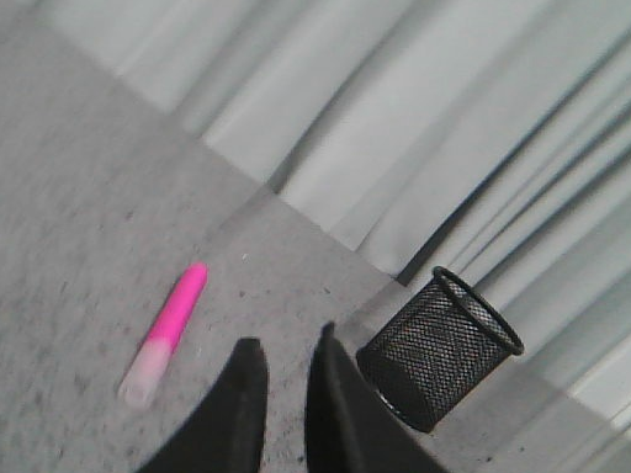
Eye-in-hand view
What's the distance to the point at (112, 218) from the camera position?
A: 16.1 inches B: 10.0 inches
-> A: 16.1 inches
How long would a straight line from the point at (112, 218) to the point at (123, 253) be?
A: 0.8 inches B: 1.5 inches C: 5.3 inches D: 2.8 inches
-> B: 1.5 inches
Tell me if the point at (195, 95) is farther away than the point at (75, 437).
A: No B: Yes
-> B: Yes
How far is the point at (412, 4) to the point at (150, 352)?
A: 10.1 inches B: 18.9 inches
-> B: 18.9 inches
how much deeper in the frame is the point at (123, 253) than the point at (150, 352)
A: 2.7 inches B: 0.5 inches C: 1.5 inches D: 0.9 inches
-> A: 2.7 inches
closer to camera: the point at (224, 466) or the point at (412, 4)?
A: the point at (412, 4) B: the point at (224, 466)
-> B: the point at (224, 466)
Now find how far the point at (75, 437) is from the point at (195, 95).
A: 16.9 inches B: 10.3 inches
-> A: 16.9 inches
